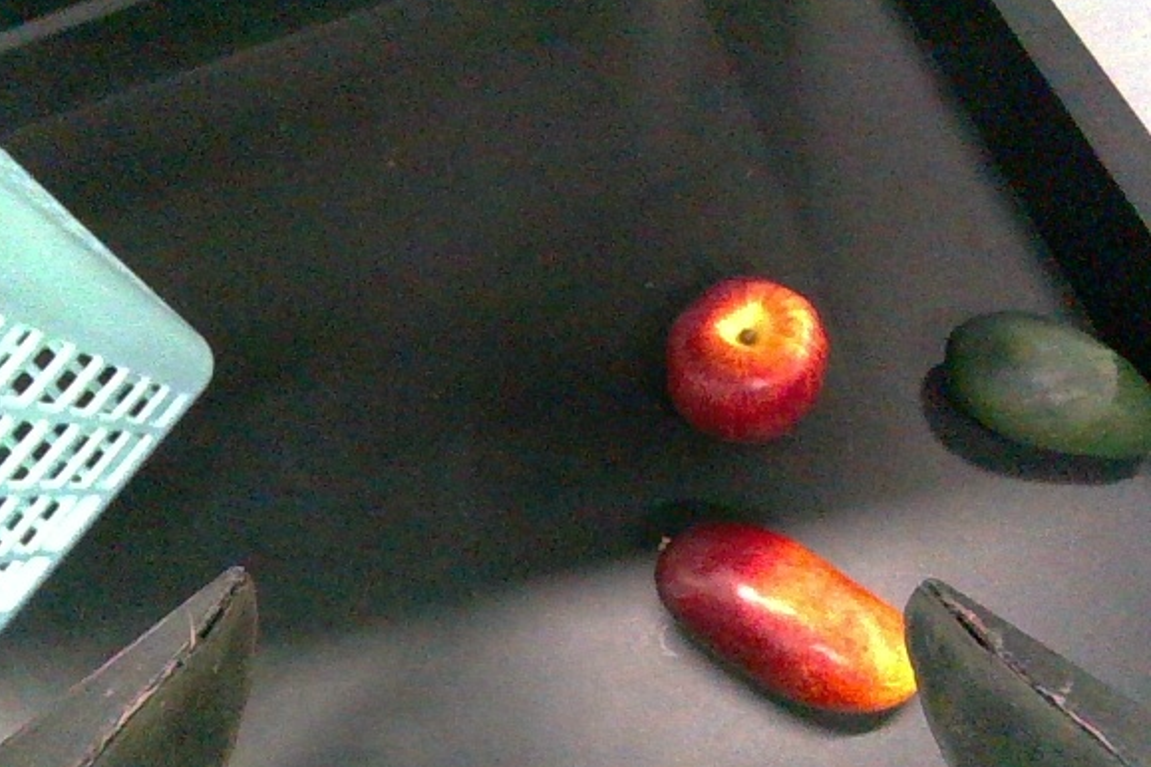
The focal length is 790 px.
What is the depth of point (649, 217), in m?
0.508
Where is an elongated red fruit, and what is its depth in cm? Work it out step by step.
Position in the image: (784, 616)
Opposite edges: (750, 677), (826, 563)
Apparent span = √((826 − 750)² + (677 − 563)²) = 137 px
True span ≈ 6.1 cm
Depth = focal length × true span ÷ apparent span = 790 × 6.1 ÷ 137 = 35.2 cm
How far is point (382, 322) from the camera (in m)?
0.520
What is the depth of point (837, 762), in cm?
35.3
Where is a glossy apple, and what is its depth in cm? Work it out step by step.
Position in the image: (748, 356)
Opposite edges: (747, 277), (747, 442)
Apparent span = 442 − 277 = 165 px
True span ≈ 8.4 cm
Depth = focal length × true span ÷ apparent span = 790 × 8.4 ÷ 165 = 40.2 cm
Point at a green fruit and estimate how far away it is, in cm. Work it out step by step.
Position in the image: (1048, 384)
Opposite edges: (1038, 450), (1063, 323)
Apparent span = √((1063 − 1038)² + (450 − 323)²) = 129 px
True span ≈ 6.1 cm
Depth = focal length × true span ÷ apparent span = 790 × 6.1 ÷ 129 = 37.4 cm
